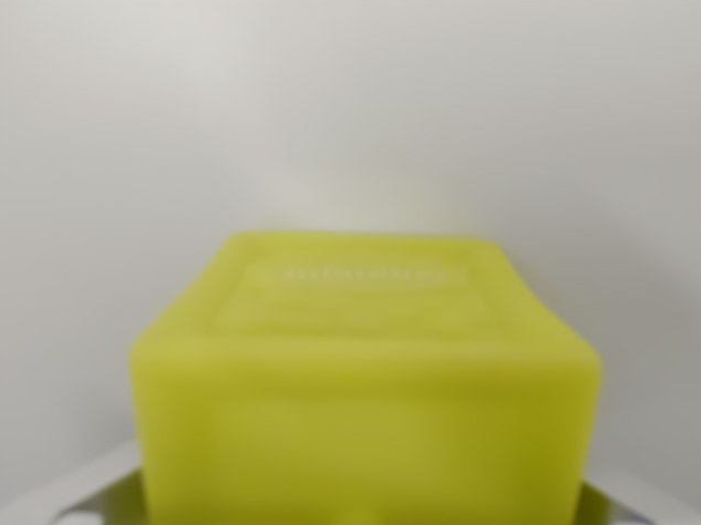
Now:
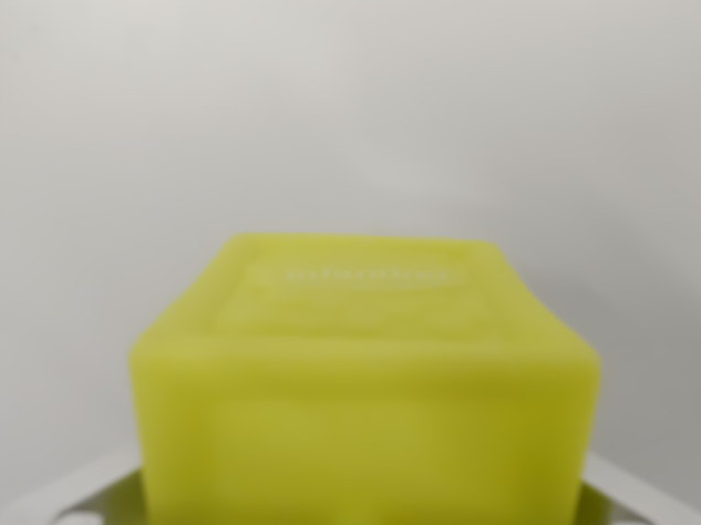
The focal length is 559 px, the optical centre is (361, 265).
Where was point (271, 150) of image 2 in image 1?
[223, 173]
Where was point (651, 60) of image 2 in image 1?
out of view
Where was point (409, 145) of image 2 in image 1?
[436, 166]
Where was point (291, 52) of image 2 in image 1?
[251, 20]
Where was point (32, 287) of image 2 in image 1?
out of view
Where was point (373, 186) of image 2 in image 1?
[380, 229]
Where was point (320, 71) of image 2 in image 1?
[297, 50]
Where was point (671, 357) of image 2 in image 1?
out of view
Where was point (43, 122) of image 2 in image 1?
out of view
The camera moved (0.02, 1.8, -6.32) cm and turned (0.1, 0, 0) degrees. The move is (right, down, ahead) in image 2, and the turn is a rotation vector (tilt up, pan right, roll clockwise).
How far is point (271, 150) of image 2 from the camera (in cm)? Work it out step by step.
Same point in image 1: (223, 173)
Lens distortion: small
Without the rotation = (223, 173) rotated by (-0.1, 0, 0) degrees = (223, 174)
Shift in x = 223 - 271 = -48 px
Pixels from centre = 223 - 361 = -138 px
Depth = (focal length * move right - pixels from centre * move ahead) / shift = (559 * 0.02 - (-138) * (-6.32)) / (-48) = (11.18 - 872.16) / (-48) = -860.98 / (-48) = 17.9 cm
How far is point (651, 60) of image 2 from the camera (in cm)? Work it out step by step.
Same point in image 1: out of view, so can't triangulate
Depth by eye ~ 17.0 cm
